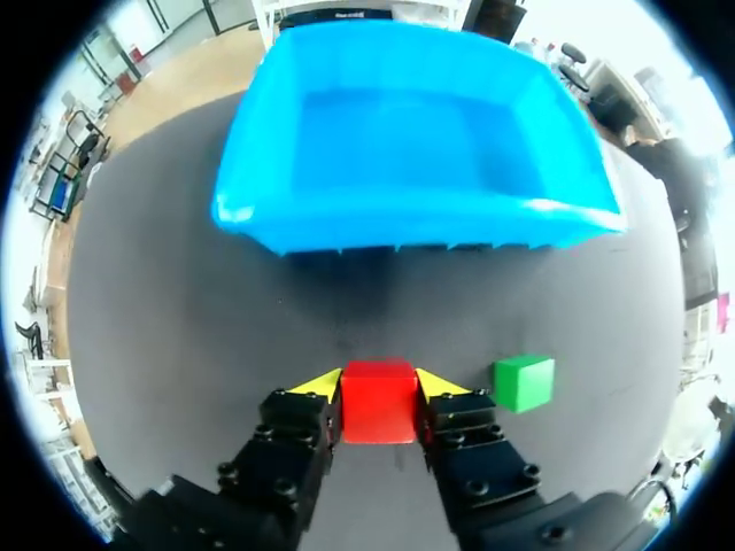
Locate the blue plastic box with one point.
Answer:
(412, 224)

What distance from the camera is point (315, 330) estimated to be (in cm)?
13.9

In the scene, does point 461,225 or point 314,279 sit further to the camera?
point 314,279

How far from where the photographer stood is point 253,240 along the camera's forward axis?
144mm

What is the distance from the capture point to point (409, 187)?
151 mm

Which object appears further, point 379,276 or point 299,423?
point 379,276

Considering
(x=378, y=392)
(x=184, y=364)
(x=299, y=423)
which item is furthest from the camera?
(x=184, y=364)

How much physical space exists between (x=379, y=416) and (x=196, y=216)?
0.185m

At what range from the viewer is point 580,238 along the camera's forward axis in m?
0.126

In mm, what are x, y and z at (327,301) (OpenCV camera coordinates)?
(-30, 12, 142)

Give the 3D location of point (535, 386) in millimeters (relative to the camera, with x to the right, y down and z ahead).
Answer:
(94, 63, 113)

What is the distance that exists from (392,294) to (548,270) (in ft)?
0.408

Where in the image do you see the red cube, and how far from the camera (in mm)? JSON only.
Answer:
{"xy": [379, 403], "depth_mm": 88}

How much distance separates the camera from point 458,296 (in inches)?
5.75

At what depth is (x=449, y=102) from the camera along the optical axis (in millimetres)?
165

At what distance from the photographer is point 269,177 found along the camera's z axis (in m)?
0.112

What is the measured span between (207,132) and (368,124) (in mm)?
161

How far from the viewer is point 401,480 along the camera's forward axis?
0.125 metres

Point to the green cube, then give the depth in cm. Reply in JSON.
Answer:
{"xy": [524, 381], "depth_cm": 11.3}

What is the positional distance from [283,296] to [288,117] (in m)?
0.123
